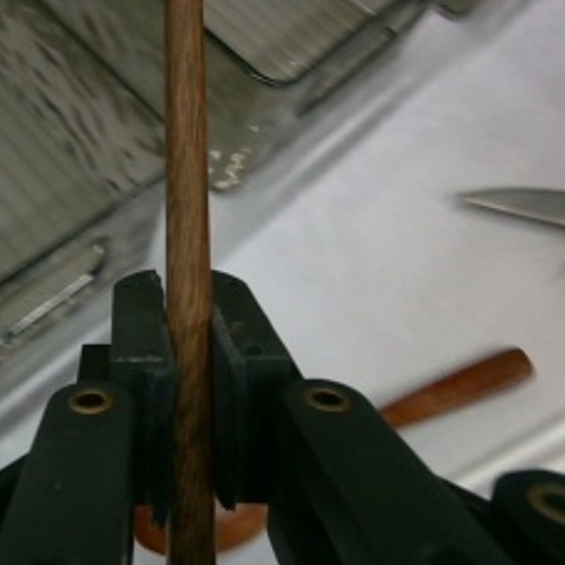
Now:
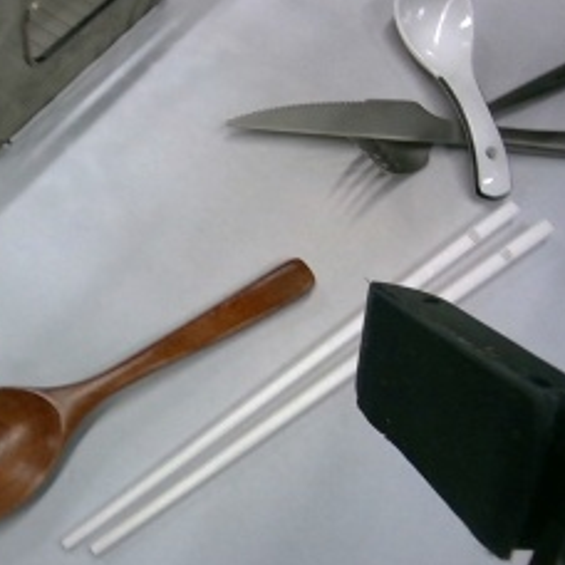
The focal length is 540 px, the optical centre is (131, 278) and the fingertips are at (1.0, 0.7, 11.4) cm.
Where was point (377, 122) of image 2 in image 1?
out of view
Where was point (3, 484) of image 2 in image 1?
[236, 530]
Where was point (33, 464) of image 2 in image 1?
[257, 521]
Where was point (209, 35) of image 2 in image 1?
[440, 98]
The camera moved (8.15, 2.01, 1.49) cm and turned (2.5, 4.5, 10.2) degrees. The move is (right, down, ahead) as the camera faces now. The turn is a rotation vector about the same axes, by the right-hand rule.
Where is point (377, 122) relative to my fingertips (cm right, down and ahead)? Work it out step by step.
Same point in image 1: out of view, so can't triangulate
Depth ≈ 25.8 cm
Right of the camera ≈ 11.9 cm
Down from the camera ≈ -7.5 cm
From the fingertips = (right, down, depth) - fingertips = (11.9, -7.5, 25.8) - (1.0, 0.7, 11.4) = (10.9, -8.2, 14.4) cm
If I closed now, would that point be between the fingertips? no
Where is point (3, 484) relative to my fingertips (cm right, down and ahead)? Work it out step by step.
Same point in image 1: (236, 530)
Lens distortion: small
With the camera's turn undone = (236, 530) rotated by (-2.5, -4.5, -10.2) degrees = (240, 536)
Disparity in x = 240 - 3 = 237 px
Pixels from centre = 240 - 131 = 109 px
Depth = (focal length · move right - pixels from centre · move ahead) / disparity = (540 · 8.15 - 109 · 1.49) / 237 = (4401 - 162.41) / 237 = 4238.59 / 237 = 17.9 cm
Right of the camera = (x - centre x) · depth / focal length = (3 - 131) · 17.9 / 540 = -4.2 cm
Down from the camera = (y - centre y) · depth / focal length = (484 - 278) · 17.9 / 540 = 6.8 cm
From the fingertips = (right, down, depth) - fingertips = (-4.2, 6.8, 17.9) - (1.0, 0.7, 11.4) = (-5.2, 6.1, 6.5) cm
If I closed now, would that point be between the fingertips? no
